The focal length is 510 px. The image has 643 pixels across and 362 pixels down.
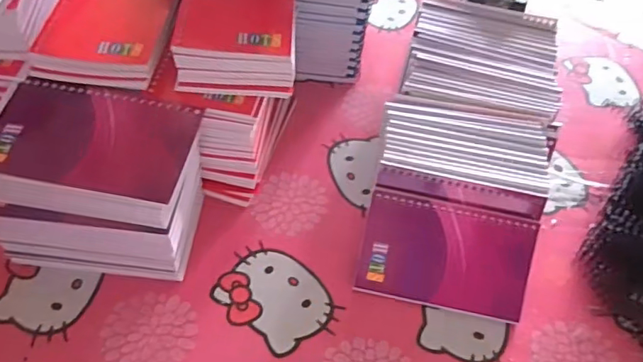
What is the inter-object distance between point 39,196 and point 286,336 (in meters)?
0.196

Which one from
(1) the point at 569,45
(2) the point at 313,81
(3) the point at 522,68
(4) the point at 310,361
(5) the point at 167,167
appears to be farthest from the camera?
(1) the point at 569,45

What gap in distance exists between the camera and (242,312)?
39.3 centimetres

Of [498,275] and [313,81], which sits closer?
[498,275]

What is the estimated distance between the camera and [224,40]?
34.6 cm

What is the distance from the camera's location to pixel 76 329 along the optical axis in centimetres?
37.7

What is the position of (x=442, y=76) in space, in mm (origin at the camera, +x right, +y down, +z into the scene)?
(109, -94, 457)

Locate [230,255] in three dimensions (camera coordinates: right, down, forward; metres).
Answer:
(-0.074, 0.061, 0.418)

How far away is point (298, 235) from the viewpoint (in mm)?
434

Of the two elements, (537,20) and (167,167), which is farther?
(537,20)

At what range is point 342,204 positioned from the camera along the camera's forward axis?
0.454 meters

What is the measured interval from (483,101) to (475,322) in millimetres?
186

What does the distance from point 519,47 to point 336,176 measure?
209 millimetres

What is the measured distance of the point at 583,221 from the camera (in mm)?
459

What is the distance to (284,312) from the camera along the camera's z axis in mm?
396

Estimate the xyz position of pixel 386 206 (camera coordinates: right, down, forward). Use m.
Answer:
(0.051, 0.020, 0.403)

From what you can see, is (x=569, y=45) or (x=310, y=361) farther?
(x=569, y=45)

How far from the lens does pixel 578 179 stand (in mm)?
489

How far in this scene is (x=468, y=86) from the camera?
1.493 ft

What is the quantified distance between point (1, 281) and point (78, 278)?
2.23 inches

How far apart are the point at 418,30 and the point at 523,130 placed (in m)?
0.134

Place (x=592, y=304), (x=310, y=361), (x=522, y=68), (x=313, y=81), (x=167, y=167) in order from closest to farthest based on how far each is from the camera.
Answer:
(x=167, y=167) < (x=310, y=361) < (x=592, y=304) < (x=522, y=68) < (x=313, y=81)

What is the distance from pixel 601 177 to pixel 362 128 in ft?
0.761
